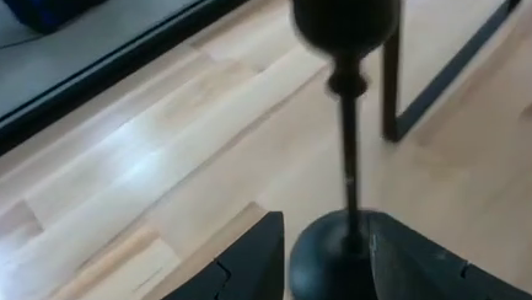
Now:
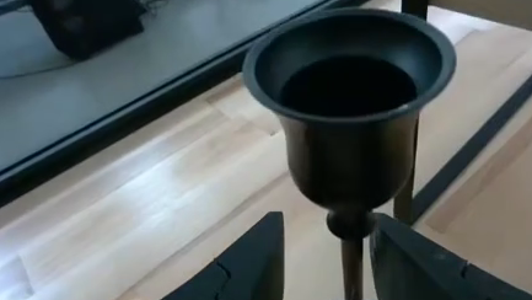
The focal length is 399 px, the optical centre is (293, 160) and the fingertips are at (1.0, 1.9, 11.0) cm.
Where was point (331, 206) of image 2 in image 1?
[329, 51]
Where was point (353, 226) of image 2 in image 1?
[348, 79]
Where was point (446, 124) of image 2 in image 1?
[426, 51]
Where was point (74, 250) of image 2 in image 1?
[79, 188]
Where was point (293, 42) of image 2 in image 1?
out of view
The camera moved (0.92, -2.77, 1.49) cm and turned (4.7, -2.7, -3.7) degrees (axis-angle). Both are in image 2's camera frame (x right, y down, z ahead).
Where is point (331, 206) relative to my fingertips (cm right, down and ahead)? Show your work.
Match in image 1: (329, 51)
Lens distortion: small
Without the rotation = (329, 51) rotated by (-4.7, 2.7, 3.7) degrees = (353, 88)
Disparity in y = 88 - 206 = -118 px
Pixels from centre = 88 - 160 = -72 px
Depth = (focal length · move down - pixels from centre · move ahead) / disparity = (399 · (-2.77) - (-72) · 1.49) / (-118) = (-1105.23 - (-107.28)) / (-118) = -997.95 / (-118) = 8.5 cm
Right of the camera = (x - centre x) · depth / focal length = (331 - 293) · 8.5 / 399 = 0.8 cm
Down from the camera = (y - centre y) · depth / focal length = (206 - 160) · 8.5 / 399 = 1.0 cm
From the fingertips = (right, down, depth) - fingertips = (0.8, 1.0, 8.5) - (1.0, 1.9, 11.0) = (-0.2, -0.9, -2.5) cm
Between the fingers? maybe
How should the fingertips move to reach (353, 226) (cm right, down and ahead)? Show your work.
Match in image 1: (348, 79)
Lens distortion: small
Without the rotation = (348, 79) rotated by (-4.7, 2.7, 3.7) degrees = (371, 116)
Disparity in y = 116 - 226 = -110 px
Pixels from centre = 116 - 160 = -44 px
Depth = (focal length · move down - pixels from centre · move ahead) / disparity = (399 · (-2.77) - (-44) · 1.49) / (-110) = (-1105.23 - (-65.56)) / (-110) = -1039.67 / (-110) = 9.5 cm
Right of the camera = (x - centre x) · depth / focal length = (353 - 293) · 9.5 / 399 = 1.4 cm
Down from the camera = (y - centre y) · depth / focal length = (226 - 160) · 9.5 / 399 = 1.6 cm
From the fingertips = (right, down, depth) - fingertips = (1.4, 1.6, 9.5) - (1.0, 1.9, 11.0) = (0.4, -0.3, -1.5) cm
Between the fingers? yes
